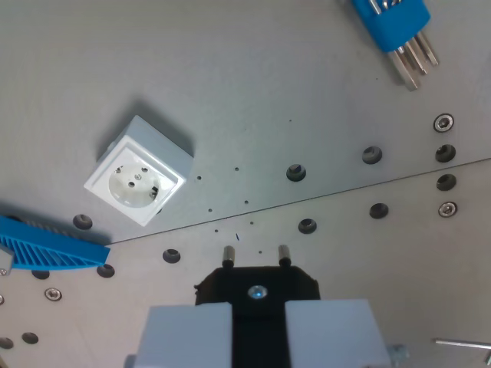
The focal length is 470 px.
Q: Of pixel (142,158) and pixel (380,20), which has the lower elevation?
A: pixel (380,20)
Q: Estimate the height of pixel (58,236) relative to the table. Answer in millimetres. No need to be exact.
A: 16
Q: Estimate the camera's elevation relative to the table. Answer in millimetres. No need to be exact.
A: 388
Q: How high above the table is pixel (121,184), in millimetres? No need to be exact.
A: 36
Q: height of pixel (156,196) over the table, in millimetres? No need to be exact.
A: 50
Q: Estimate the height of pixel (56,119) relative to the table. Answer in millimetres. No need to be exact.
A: 0
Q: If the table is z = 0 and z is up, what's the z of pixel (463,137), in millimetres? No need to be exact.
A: 0
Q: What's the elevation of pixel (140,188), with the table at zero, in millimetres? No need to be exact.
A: 33
